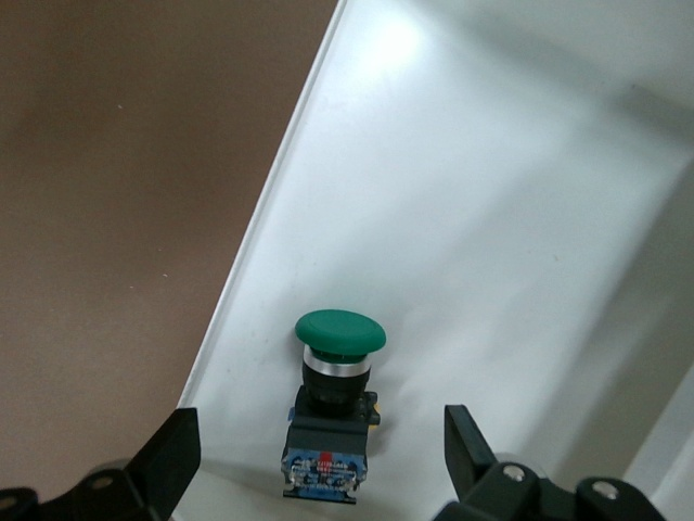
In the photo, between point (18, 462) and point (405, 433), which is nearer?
point (405, 433)

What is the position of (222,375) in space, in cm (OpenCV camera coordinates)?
(-6.0, 5.3, 19.8)

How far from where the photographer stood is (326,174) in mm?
181

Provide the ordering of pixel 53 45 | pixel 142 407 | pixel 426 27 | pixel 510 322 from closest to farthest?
pixel 426 27 < pixel 510 322 < pixel 53 45 < pixel 142 407

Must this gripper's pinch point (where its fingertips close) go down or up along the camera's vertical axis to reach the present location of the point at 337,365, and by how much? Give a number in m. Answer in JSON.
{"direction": "up", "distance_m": 0.020}

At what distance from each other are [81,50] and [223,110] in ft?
0.30

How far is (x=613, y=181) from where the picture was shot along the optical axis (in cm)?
18.2

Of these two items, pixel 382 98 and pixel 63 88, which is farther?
pixel 63 88

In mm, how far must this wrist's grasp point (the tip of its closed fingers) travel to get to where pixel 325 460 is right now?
24

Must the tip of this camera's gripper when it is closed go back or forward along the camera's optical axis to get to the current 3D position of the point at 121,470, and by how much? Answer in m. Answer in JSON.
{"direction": "back", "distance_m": 0.052}

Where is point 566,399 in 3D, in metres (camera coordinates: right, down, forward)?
(0.104, 0.066, 0.200)

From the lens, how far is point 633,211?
0.19m

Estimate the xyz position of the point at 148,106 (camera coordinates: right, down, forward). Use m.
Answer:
(-0.124, -0.096, 0.257)

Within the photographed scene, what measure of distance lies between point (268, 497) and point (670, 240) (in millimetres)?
226

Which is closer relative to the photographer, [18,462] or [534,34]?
[534,34]

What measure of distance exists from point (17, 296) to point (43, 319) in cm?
2.2

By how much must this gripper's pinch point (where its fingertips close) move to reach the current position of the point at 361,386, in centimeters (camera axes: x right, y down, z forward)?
(1.6, -0.9, 0.8)

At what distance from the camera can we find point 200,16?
25.0cm

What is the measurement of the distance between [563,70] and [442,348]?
13.2 centimetres

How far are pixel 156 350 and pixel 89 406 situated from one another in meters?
0.07

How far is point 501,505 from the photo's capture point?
0.09 metres

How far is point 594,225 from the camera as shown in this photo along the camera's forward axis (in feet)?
0.61

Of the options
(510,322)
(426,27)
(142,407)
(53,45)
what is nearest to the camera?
(426,27)

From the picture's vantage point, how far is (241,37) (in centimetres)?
25.2

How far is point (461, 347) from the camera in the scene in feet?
0.65

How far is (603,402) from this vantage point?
200 mm

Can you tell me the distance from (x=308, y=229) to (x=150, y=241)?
0.466 ft
